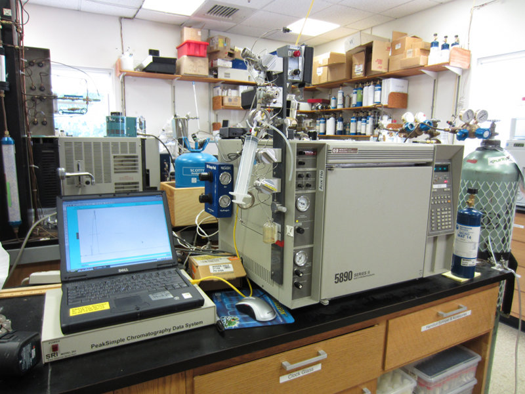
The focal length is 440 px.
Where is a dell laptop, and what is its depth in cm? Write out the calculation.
Location: (118, 261)
Edge pixels: (93, 195), (139, 318)
Apparent size = √((139 - 93)² + (318 - 195)²) = 131 px
Physical size ≈ 32.2 cm
Depth = focal length × physical size / apparent size = 440 × 32.2 / 131 = 108.2 cm
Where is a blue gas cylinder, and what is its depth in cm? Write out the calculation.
Location: (466, 239)
Edge pixels: (462, 277), (472, 188)
Apparent size = √((472 - 462)² + (277 - 188)²) = 90 px
Physical size ≈ 27.1 cm
Depth = focal length × physical size / apparent size = 440 × 27.1 / 90 = 132.5 cm
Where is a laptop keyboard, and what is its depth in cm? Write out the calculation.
Location: (124, 285)
Edge pixels: (67, 293), (180, 278)
Apparent size = √((180 - 67)² + (293 - 278)²) = 114 px
Physical size ≈ 27.0 cm
Depth = focal length × physical size / apparent size = 440 × 27.0 / 114 = 104.2 cm
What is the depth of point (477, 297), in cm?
138.0
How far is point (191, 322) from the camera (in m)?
0.99
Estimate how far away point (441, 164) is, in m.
1.28
